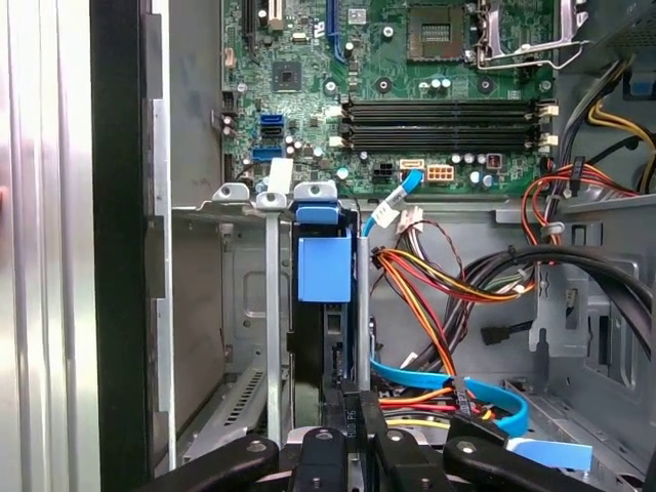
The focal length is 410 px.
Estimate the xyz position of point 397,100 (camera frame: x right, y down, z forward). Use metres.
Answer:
(0.051, -0.112, 0.300)

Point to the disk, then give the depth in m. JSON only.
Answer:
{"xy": [330, 349], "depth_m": 0.173}

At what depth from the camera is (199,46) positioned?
267mm

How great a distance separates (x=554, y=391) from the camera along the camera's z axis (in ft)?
1.00

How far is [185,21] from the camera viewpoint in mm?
243

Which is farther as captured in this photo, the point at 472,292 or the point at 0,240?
the point at 472,292

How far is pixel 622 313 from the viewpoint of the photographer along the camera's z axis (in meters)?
0.21

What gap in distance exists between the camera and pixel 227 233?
1.064 feet

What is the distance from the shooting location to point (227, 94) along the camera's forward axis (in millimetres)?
303

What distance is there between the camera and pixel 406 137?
0.984 feet

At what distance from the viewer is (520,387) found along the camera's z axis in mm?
318

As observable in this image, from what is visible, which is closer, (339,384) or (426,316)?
(339,384)

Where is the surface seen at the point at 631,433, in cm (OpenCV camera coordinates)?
(17.1, 10.2, 22.5)

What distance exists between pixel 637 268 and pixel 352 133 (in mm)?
197

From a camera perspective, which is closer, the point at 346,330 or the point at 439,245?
the point at 346,330

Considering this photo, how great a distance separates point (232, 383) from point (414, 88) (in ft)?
0.85

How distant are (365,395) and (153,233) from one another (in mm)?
100

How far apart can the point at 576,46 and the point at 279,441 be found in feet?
1.02
